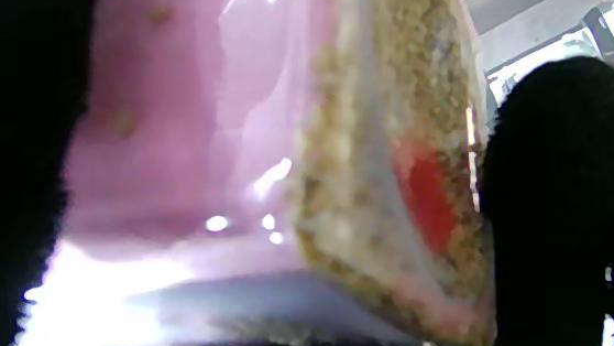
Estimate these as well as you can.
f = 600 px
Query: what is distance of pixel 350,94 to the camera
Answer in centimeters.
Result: 7
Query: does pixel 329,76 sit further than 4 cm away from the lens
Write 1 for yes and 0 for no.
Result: 1
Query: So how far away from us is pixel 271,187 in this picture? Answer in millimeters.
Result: 66
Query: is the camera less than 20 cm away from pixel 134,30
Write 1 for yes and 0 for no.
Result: 1
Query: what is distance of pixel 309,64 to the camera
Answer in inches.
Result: 3
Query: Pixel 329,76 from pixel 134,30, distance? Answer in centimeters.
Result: 3
